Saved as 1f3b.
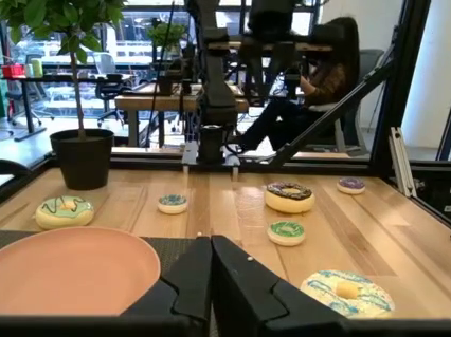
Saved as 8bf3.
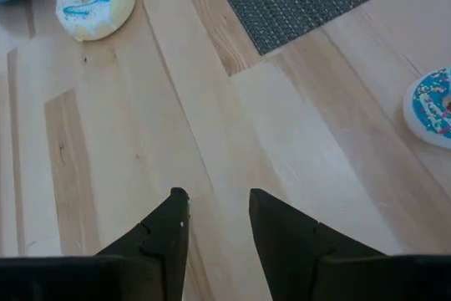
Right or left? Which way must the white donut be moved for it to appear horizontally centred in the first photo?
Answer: left
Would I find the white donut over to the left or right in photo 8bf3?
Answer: left
